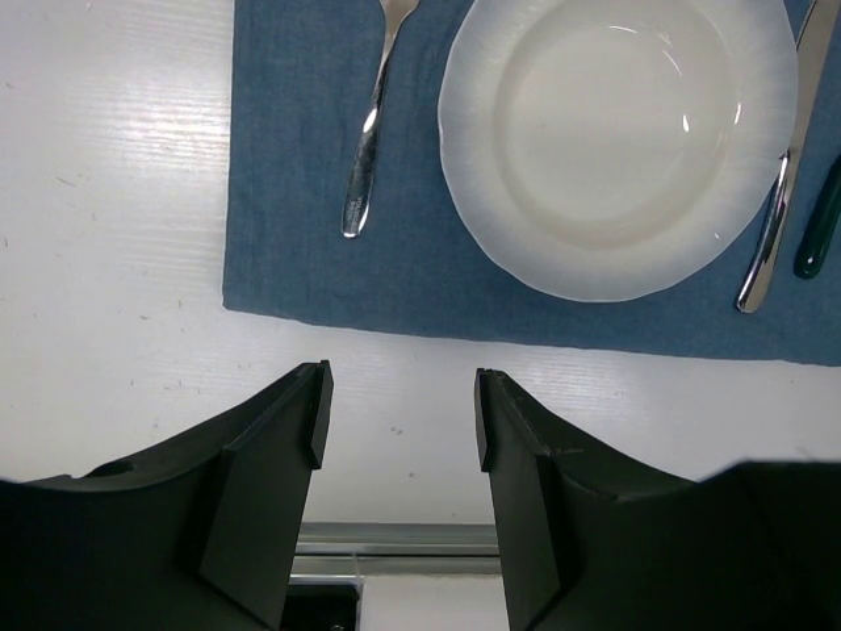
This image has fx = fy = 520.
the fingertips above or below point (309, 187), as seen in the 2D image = below
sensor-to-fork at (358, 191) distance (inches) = 12.7
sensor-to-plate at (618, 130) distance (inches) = 12.7
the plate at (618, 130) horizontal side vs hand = right
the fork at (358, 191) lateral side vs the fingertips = left
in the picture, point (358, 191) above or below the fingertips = above
